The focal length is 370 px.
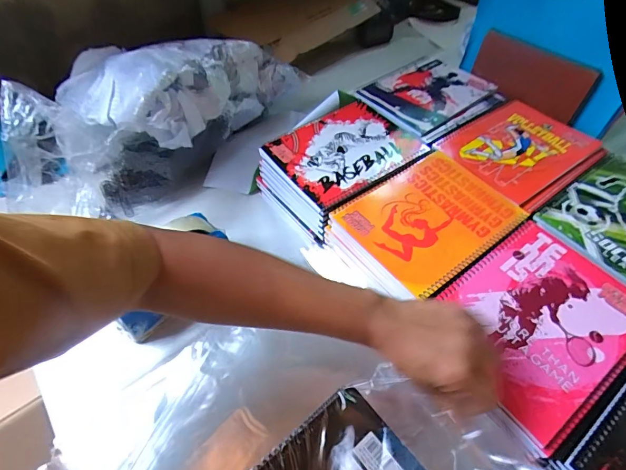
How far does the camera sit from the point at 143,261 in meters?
0.274

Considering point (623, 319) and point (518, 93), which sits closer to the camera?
point (623, 319)

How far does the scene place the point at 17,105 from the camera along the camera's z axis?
386mm

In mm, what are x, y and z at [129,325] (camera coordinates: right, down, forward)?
(-212, 105, 429)

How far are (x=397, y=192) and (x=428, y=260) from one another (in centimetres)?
10.8

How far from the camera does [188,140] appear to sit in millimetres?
562

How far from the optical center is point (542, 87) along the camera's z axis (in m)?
0.687

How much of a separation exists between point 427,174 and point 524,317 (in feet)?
0.705

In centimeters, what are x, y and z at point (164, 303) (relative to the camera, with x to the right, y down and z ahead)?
(-11.8, 5.5, 29.6)

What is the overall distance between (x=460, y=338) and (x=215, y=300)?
0.649 feet

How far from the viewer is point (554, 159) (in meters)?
0.520

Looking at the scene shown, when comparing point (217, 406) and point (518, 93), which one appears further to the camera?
point (518, 93)

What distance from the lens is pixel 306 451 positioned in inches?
13.02

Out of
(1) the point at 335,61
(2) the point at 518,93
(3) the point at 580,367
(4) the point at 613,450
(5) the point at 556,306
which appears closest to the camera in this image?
(4) the point at 613,450

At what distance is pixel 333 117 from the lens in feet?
1.873

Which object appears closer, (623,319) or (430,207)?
(623,319)

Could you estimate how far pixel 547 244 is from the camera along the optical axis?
421mm

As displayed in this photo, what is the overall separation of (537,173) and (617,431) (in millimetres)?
319

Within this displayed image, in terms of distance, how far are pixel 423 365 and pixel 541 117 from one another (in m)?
0.484

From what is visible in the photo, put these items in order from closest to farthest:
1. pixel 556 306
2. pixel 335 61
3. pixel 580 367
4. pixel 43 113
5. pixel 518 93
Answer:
pixel 580 367 < pixel 556 306 < pixel 43 113 < pixel 518 93 < pixel 335 61

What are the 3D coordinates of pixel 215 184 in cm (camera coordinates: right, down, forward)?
(-15.9, -8.3, 60.5)

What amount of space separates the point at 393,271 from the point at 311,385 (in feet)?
0.547

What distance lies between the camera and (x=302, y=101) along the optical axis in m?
0.785
